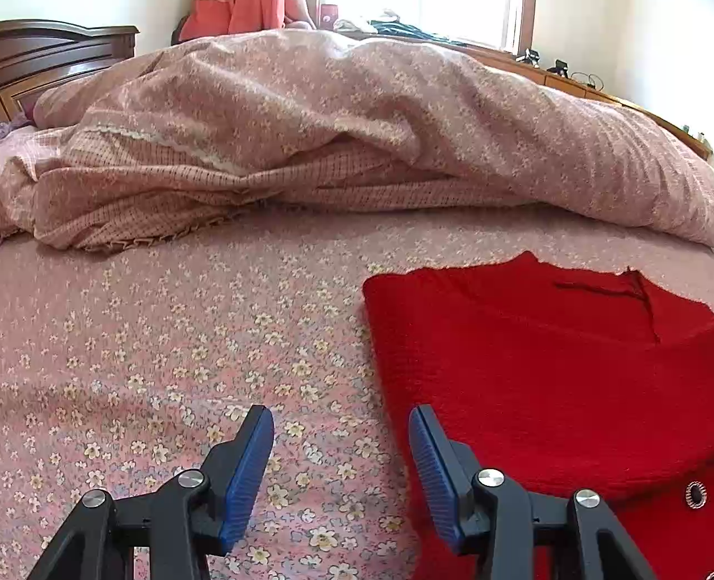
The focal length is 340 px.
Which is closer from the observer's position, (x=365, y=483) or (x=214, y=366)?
(x=365, y=483)

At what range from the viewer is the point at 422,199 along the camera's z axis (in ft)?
1.11

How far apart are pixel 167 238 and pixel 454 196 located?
0.30m

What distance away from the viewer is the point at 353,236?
31.2cm

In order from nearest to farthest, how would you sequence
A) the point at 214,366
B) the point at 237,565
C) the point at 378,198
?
the point at 237,565
the point at 214,366
the point at 378,198

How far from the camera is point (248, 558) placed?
0.11m

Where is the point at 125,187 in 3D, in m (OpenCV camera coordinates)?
(-0.226, -0.108, 0.271)

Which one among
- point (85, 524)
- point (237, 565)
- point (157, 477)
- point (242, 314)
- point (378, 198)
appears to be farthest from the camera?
point (378, 198)

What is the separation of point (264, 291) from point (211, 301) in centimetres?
4.2

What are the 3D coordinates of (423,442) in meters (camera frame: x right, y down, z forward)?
(0.020, 0.043, 0.090)

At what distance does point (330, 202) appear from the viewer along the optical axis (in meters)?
0.34

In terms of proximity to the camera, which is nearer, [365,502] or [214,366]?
[365,502]

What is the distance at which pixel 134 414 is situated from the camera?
0.15 m

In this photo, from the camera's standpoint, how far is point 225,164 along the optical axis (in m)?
0.29

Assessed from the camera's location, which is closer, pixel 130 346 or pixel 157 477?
pixel 157 477

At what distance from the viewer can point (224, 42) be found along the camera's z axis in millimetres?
314

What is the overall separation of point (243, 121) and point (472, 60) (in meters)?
0.25

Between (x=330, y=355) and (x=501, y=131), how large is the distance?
27.6cm

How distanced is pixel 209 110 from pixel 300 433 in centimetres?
29.6

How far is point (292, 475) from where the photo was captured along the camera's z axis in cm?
14.3

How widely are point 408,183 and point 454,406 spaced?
239mm

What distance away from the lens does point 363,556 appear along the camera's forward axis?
11.3 cm

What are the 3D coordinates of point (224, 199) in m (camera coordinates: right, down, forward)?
(-0.132, -0.094, 0.319)
